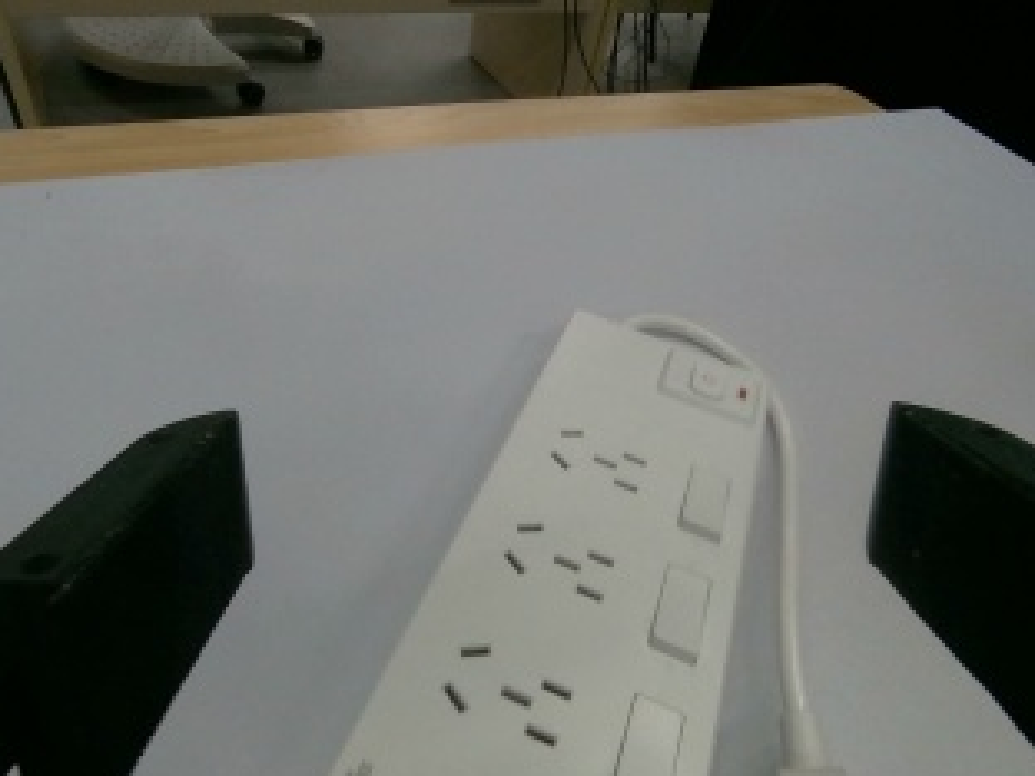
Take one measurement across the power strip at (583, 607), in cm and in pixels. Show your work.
True span ≈ 8.3 cm
Opposite edges: (456, 541), (721, 679)
Span in pixels = √((721 - 456)² + (679 - 541)²) = 299 px
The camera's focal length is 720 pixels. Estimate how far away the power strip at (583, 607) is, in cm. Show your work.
Depth = focal length × true span / span in pixels = 720 × 8.3 / 299 = 20.0 cm
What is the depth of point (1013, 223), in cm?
48.0
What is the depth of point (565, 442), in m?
0.249
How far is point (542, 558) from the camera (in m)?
0.215
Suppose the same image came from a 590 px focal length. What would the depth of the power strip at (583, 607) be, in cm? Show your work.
Depth = focal length × true span / span in pixels = 590 × 8.3 / 299 = 16.4 cm
